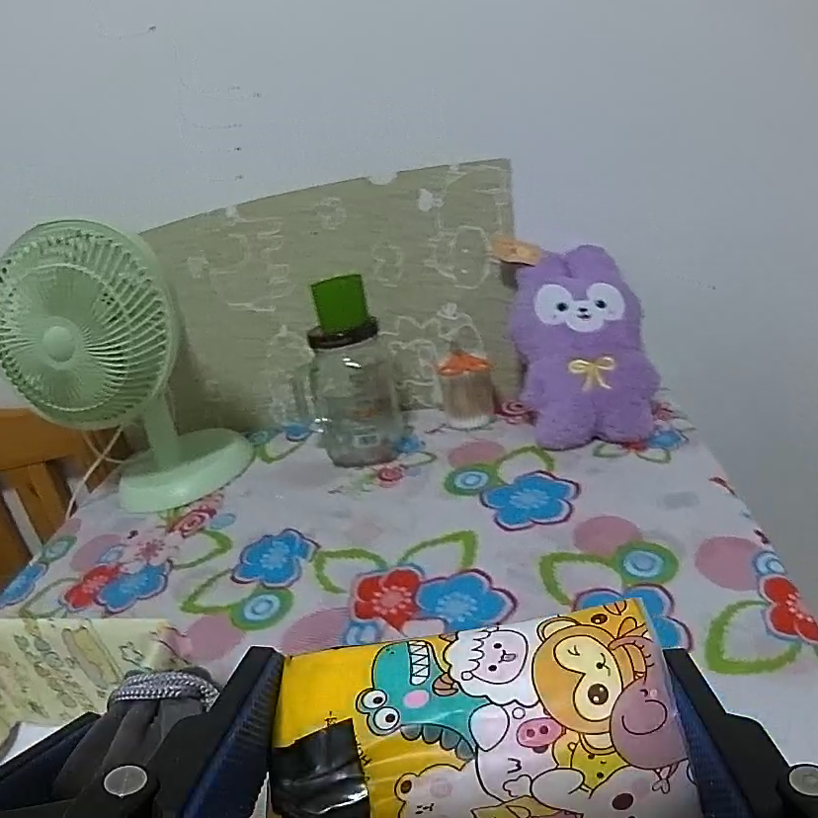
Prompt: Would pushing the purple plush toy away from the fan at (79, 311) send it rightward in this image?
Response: yes

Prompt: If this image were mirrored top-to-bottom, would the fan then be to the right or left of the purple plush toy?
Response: left

